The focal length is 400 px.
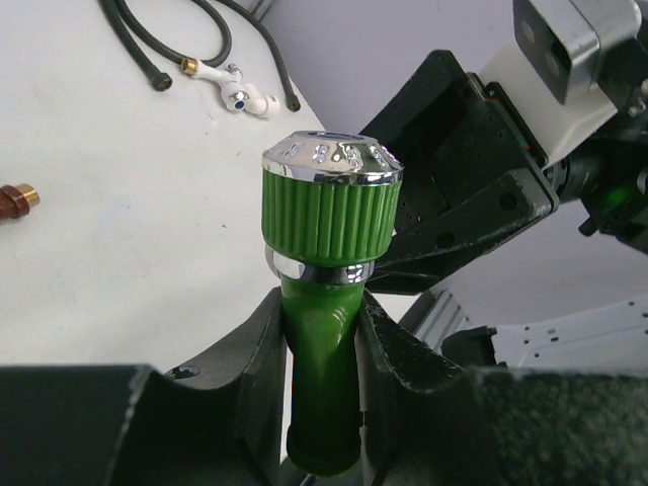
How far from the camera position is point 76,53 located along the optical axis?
1.498 feet

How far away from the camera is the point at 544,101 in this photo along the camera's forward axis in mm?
171

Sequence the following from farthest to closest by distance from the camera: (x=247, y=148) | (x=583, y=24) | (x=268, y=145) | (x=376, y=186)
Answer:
1. (x=268, y=145)
2. (x=247, y=148)
3. (x=583, y=24)
4. (x=376, y=186)

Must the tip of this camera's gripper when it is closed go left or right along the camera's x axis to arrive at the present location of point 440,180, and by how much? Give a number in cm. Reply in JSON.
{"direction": "right", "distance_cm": 6.3}

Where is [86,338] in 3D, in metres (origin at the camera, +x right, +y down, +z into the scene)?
(-0.195, 0.073, 0.320)

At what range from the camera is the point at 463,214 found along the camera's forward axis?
18.1cm

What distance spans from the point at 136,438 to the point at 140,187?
444 mm

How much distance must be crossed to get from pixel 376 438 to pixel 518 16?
0.162 m

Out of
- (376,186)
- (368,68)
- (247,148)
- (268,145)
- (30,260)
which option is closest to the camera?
(376,186)

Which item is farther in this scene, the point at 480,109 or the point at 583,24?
the point at 480,109

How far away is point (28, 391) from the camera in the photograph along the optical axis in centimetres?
3.3

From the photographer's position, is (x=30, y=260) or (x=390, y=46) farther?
(x=390, y=46)

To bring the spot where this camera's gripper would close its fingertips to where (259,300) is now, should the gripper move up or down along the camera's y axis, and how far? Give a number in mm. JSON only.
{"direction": "down", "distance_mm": 43}

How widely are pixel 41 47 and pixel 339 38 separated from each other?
53.0 centimetres

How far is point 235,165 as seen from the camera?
555 millimetres

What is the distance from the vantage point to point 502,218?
16.9 cm

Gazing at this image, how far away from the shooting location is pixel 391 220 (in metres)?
0.109

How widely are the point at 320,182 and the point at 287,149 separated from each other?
0.014 m

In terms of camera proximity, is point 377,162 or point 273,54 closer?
point 377,162

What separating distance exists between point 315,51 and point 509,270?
589 millimetres

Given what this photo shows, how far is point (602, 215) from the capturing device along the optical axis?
10.07 inches

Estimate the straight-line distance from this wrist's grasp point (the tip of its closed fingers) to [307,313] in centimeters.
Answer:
3.7

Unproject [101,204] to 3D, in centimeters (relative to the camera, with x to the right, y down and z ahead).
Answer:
(-22.0, -4.4, 38.6)

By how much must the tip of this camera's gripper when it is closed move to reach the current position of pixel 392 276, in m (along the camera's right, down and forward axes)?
(0.039, -0.001, 0.076)

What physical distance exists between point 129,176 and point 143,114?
10.4cm

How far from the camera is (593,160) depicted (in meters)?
0.239

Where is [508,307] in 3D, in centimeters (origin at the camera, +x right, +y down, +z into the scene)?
(35.9, 11.4, 77.8)
